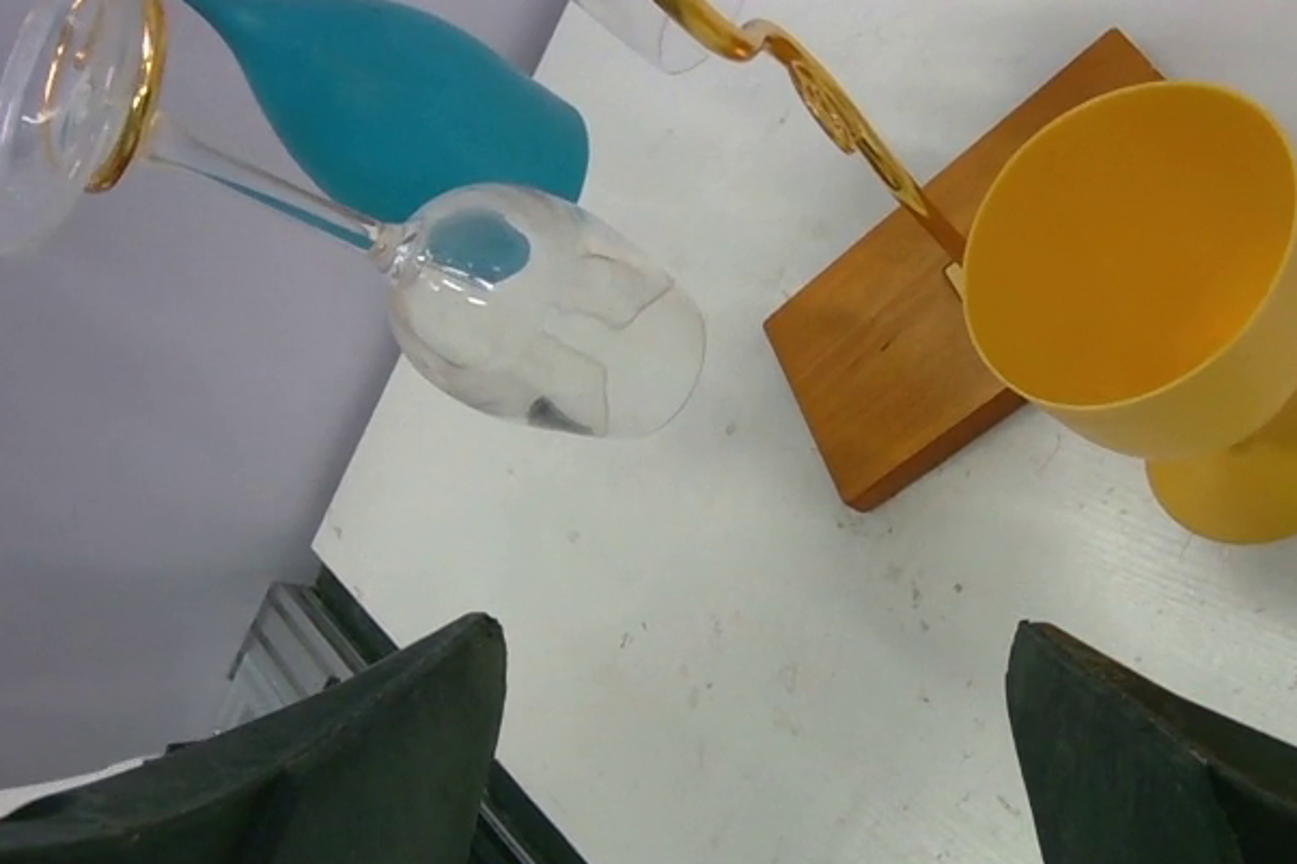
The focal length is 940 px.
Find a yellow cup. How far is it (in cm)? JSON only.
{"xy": [1138, 257], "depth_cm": 25.8}
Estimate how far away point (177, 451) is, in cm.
67.8
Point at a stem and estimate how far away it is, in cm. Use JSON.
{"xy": [166, 151], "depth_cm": 19.9}
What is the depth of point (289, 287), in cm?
68.7
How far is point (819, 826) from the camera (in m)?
0.420
